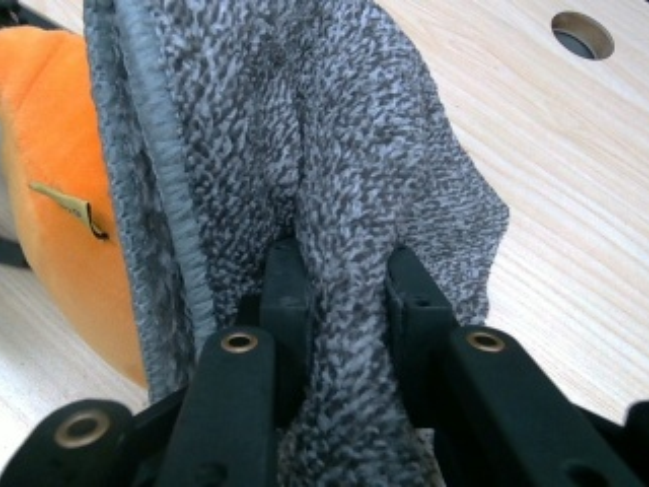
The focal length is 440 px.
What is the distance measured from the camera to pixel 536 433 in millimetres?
52

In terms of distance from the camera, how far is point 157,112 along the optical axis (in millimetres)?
76

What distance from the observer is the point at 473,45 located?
0.31 metres

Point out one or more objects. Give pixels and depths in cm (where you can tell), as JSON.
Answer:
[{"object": "toy", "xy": [65, 203]}, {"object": "grey knitted cloth", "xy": [315, 153], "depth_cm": 9.2}]

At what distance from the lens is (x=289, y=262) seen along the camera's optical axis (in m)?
0.09

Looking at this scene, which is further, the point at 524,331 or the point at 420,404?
the point at 524,331

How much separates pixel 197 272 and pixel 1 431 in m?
0.14

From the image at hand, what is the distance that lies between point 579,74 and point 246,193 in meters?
0.32

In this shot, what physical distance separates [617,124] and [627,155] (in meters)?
0.03

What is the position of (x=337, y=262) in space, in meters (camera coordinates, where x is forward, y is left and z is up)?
(0.084, -0.002, -0.004)

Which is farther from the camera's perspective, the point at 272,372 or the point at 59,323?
the point at 59,323

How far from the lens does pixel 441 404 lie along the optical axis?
0.07 m

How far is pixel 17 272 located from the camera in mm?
186

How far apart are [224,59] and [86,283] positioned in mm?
66

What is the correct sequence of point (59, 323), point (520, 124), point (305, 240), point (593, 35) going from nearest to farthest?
1. point (305, 240)
2. point (59, 323)
3. point (520, 124)
4. point (593, 35)

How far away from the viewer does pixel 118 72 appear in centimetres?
8.1

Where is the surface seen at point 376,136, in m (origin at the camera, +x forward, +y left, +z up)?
(0.090, -0.010, 0.022)

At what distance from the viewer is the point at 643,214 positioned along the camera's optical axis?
27.7cm
